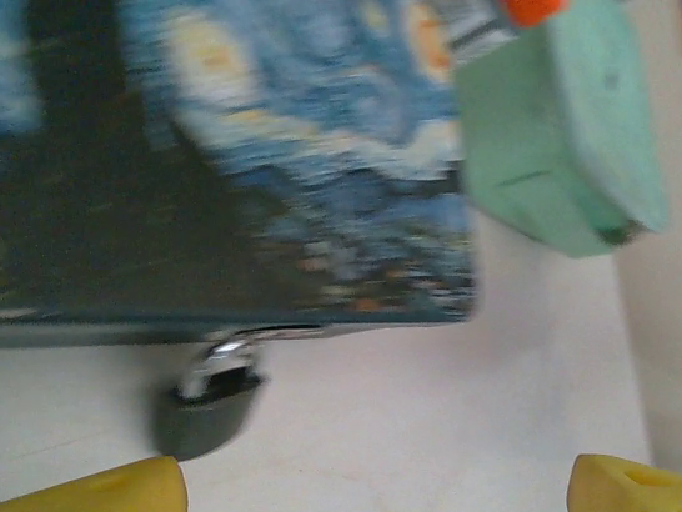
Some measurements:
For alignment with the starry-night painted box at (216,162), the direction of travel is left.
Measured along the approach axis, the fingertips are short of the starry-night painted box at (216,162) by 4.1 cm.
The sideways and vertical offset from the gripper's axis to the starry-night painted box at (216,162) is 3.5 cm to the left and 5.2 cm up.
